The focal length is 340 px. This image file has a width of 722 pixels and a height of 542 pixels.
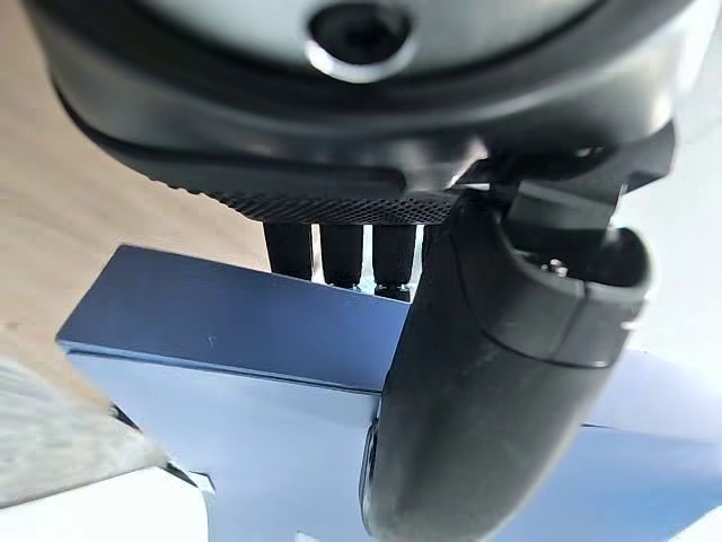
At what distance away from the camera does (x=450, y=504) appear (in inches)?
2.94

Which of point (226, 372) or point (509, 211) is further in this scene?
point (226, 372)

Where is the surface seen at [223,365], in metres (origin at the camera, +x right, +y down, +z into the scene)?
(-0.045, 0.024, 0.100)

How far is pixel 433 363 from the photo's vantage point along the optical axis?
0.219 ft

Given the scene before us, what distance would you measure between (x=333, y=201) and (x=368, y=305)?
4.5 centimetres

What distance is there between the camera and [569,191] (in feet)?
0.170

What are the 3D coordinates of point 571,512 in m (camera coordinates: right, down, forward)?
(0.087, 0.101, 0.152)

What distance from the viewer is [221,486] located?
0.166m

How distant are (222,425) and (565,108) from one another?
135 millimetres

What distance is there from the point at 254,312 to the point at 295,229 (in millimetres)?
34

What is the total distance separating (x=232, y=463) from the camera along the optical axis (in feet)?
0.485

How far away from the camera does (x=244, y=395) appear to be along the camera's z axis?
0.107m

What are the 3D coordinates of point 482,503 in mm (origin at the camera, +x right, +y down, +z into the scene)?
(23, 47, 73)

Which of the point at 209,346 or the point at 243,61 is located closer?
the point at 243,61

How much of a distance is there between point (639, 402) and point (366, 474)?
95 mm

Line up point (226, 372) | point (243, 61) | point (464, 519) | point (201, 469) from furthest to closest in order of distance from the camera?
point (201, 469) → point (226, 372) → point (464, 519) → point (243, 61)

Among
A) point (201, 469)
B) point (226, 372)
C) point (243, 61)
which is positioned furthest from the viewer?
point (201, 469)

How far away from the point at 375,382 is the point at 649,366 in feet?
0.331

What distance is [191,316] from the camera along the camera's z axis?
0.337 feet

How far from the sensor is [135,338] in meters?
0.096

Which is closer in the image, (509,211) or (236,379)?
(509,211)

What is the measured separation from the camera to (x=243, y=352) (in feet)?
0.333
